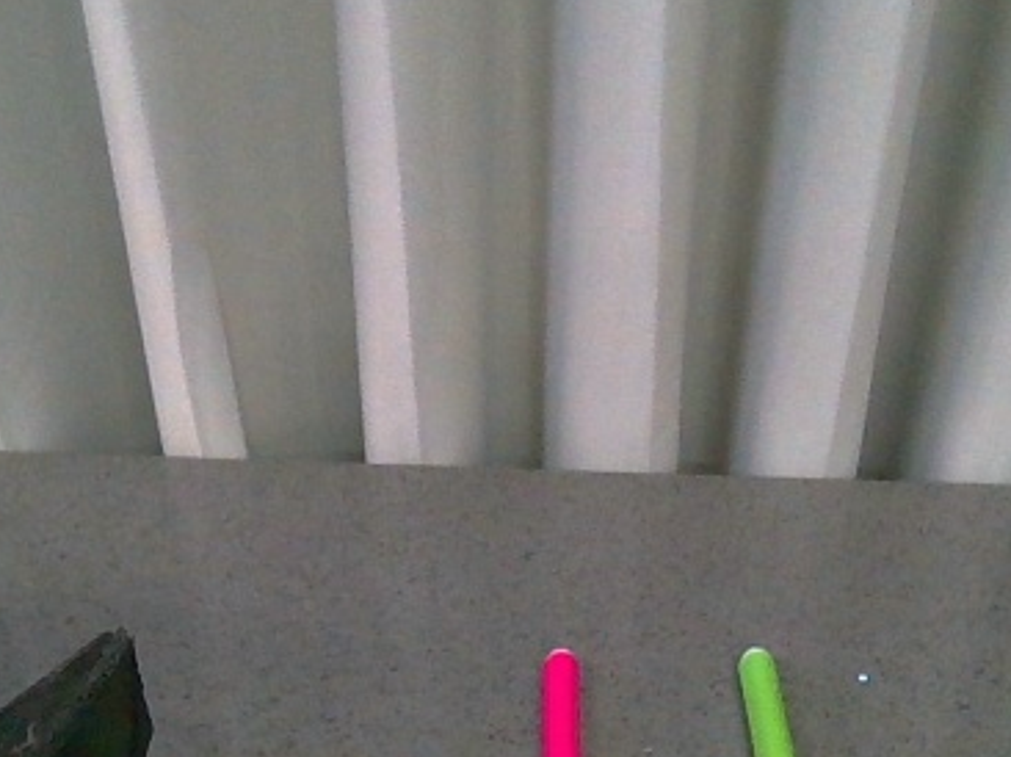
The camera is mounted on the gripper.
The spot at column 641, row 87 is 22.5 centimetres above the tabletop.
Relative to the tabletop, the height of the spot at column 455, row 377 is 5.3 centimetres.
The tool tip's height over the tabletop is 27.6 centimetres.
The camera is 34.4 centimetres above the tabletop.
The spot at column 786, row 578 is 0.0 centimetres above the tabletop.
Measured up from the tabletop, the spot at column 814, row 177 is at 17.7 centimetres.
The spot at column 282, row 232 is 13.5 centimetres above the tabletop.
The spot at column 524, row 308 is 8.5 centimetres above the tabletop.
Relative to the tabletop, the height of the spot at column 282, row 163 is 17.5 centimetres.
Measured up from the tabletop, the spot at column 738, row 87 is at 21.5 centimetres.
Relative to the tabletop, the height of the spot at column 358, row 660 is 0.0 centimetres.
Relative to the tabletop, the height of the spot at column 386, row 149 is 19.4 centimetres.
